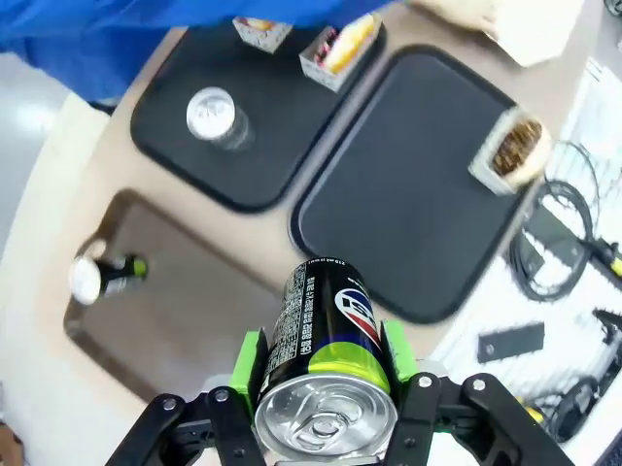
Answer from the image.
Depth-wise, which is further back, the surface at (52, 208) or the Pepsi can located at (321, 306)?
=> The surface at (52, 208)
Based on this photo, what's the distance between the surface at (55, 354) and the Pepsi can located at (321, 306)? I need it in centimeters.
=> 61.5cm
Is the separation between the surface at (55, 354) and the camera under 81cm? True or false?
=> True
Report the point-to-point distance between the surface at (143, 222) and the surface at (161, 222). I need it in centimeters.
=> 3.1cm
